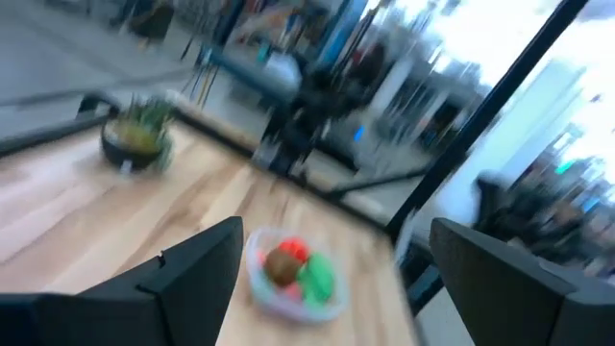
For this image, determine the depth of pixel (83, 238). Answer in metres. 0.399
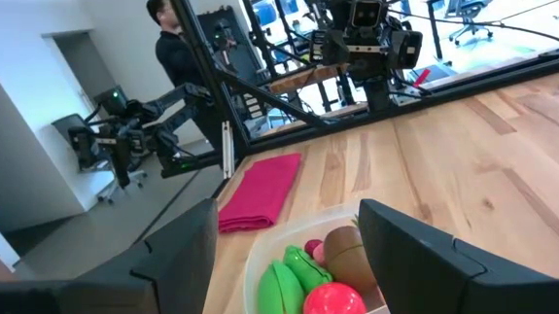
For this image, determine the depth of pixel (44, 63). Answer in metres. 3.308
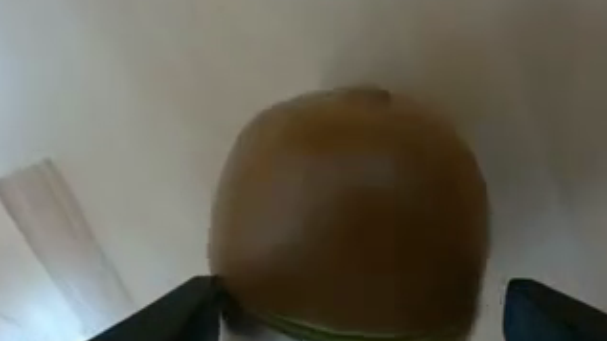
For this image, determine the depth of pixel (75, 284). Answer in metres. 0.194
